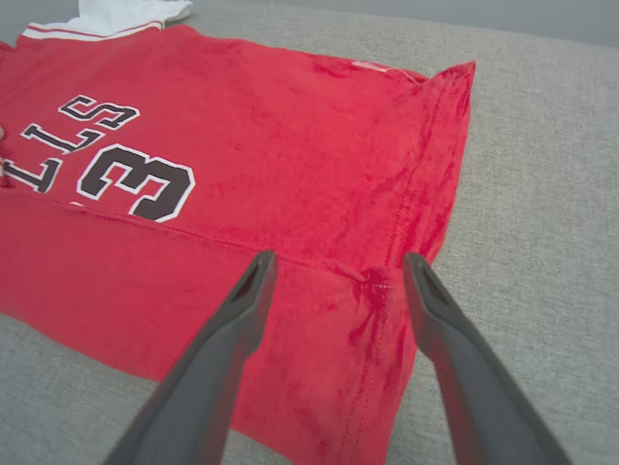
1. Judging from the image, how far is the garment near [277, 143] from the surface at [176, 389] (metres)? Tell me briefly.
Around 0.174 m.
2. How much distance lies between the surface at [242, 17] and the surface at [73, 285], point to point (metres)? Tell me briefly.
Straight line: 0.280 m.
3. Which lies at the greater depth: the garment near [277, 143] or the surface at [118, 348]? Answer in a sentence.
The garment near [277, 143] sits farther back.
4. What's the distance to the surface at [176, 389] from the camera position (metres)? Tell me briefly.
Around 0.062 m.
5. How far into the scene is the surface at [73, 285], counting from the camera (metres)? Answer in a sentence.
It's 0.184 m away.
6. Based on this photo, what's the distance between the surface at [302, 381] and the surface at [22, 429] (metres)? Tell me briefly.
Best guess: 0.152 m.
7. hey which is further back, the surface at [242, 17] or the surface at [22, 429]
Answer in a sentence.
The surface at [242, 17] is deeper.
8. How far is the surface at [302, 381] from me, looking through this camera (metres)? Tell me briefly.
About 0.146 m.
